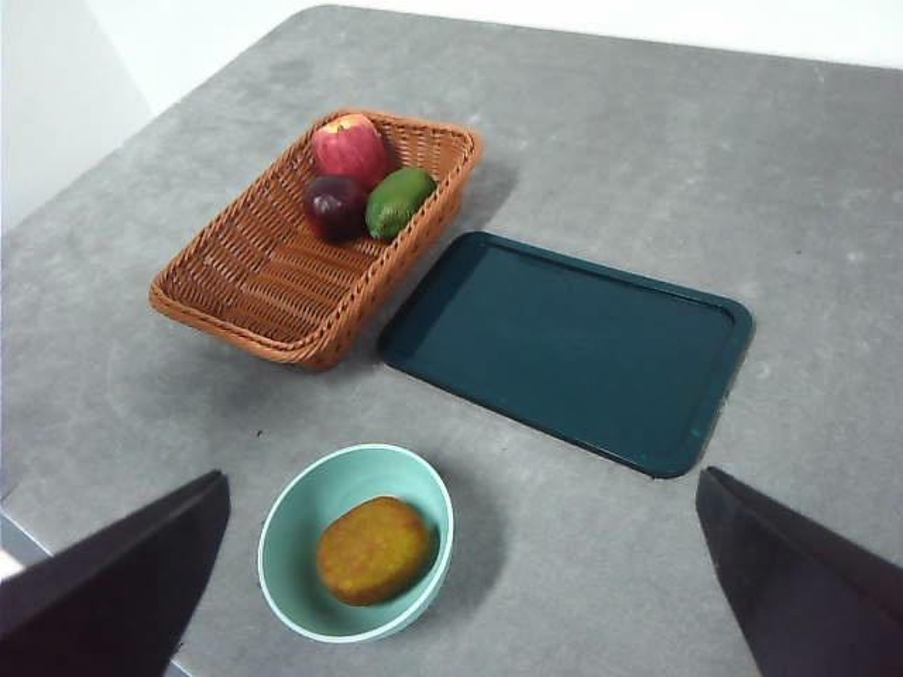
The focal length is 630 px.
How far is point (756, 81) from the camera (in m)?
0.671
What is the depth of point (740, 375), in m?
0.463
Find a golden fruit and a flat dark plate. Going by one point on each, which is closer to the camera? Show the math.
Golden fruit: pixel (373, 549), depth ≈ 39.1 cm
Flat dark plate: pixel (570, 347), depth ≈ 50.0 cm
Depths: 39.1 < 50.0
Answer: golden fruit
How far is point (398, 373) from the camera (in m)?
0.520
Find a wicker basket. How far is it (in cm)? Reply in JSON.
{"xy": [270, 281], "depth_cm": 60.1}
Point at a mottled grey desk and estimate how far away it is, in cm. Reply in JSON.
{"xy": [847, 255], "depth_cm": 51.1}
